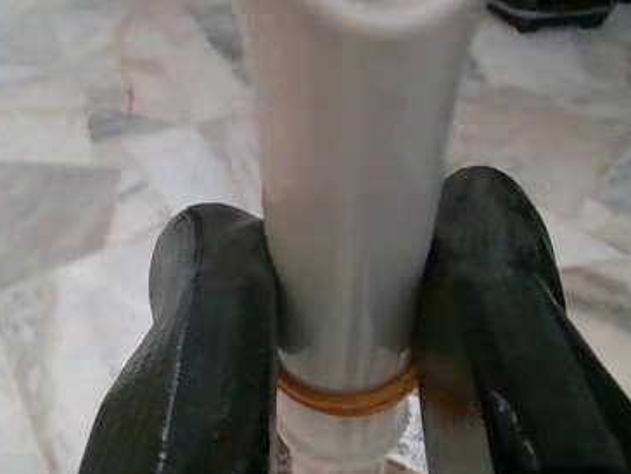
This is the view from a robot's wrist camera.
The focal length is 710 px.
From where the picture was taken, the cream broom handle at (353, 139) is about 6.8 cm away.
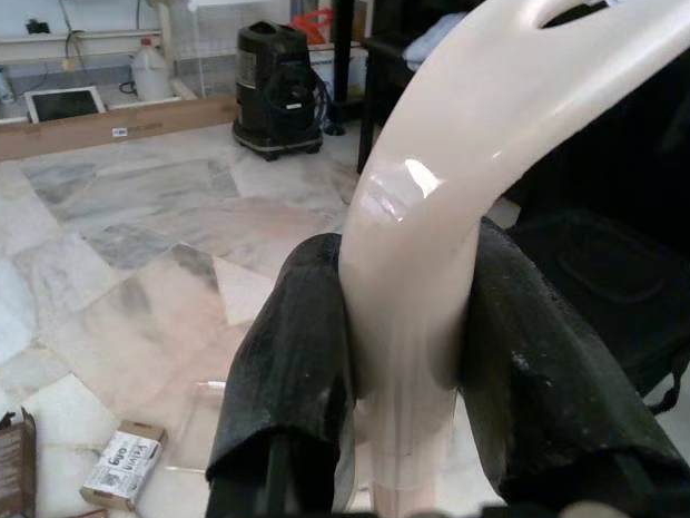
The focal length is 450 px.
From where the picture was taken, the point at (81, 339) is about 95.5 cm away.
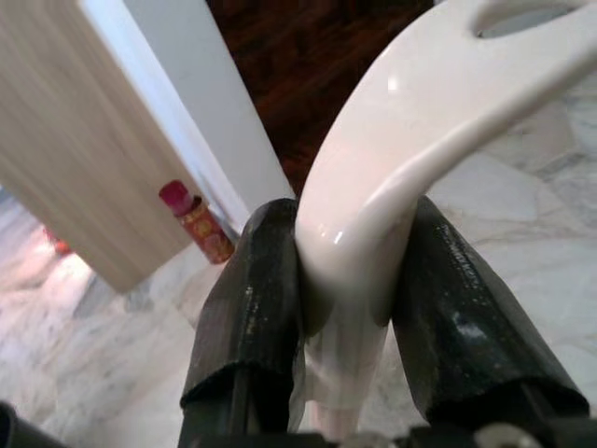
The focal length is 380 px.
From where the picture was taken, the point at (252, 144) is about 92.6 cm away.
